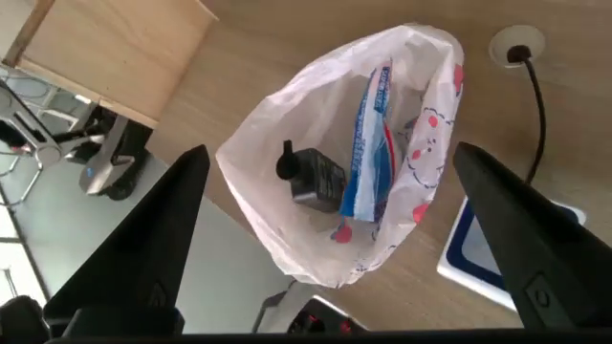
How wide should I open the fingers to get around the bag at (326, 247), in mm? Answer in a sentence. The breadth of the bag at (326, 247) is about 292 millimeters.
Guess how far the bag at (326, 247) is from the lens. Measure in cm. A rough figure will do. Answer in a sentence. The camera is separated from the bag at (326, 247) by 39 centimeters.
